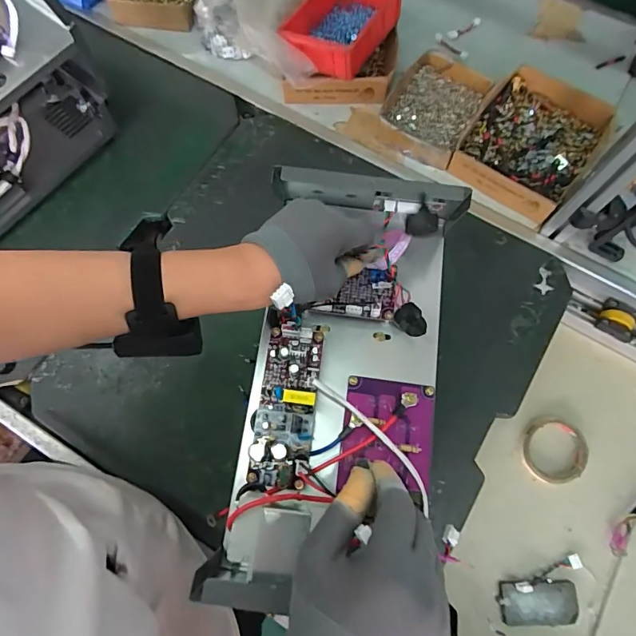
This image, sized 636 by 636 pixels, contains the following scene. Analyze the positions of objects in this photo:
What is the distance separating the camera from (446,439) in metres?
0.611

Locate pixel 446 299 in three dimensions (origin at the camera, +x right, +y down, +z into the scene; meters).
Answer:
(0.195, -0.029, 0.675)

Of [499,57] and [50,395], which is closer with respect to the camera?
[50,395]

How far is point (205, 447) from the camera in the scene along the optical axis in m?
0.601

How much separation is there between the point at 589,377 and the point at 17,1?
962 millimetres

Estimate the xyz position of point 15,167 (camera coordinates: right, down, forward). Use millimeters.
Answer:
(-442, -220, 648)

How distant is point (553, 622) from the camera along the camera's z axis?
60.4 centimetres

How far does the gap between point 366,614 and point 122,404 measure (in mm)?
484

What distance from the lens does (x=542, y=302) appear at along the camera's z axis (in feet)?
2.169

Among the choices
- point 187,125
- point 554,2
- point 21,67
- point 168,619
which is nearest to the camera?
point 168,619

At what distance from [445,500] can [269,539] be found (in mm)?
304

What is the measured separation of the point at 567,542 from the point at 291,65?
82.5 centimetres

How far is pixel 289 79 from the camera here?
27.98 inches

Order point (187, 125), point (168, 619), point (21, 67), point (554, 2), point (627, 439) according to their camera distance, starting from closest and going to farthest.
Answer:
point (168, 619) → point (21, 67) → point (627, 439) → point (187, 125) → point (554, 2)

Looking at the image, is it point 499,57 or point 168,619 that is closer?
point 168,619

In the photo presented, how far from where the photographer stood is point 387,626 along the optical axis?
23.8 cm

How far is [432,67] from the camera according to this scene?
779 mm

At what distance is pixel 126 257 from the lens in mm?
335

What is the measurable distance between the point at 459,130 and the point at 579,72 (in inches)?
12.32

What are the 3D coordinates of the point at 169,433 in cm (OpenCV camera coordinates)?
(-20.4, 15.9, 60.9)

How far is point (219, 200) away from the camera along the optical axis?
71.8 centimetres

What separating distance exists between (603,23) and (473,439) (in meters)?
0.820
